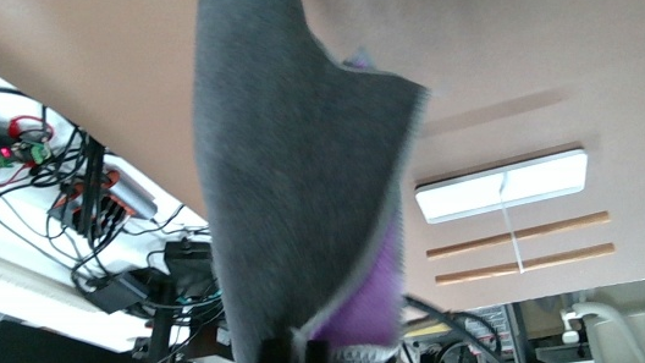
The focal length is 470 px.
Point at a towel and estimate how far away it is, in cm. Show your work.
Position in the image: (290, 165)
Edge pixels: (194, 140), (411, 139)
Size in the image = sqrt((411 - 194)^2 + (140 - 139)^2) = 217 px
Physical size ≈ 9.1 cm
Depth = focal length * physical size / size in the image = 470 * 9.1 / 217 = 19.7 cm
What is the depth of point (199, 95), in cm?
20.9
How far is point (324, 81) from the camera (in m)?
0.209
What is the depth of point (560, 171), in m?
0.651
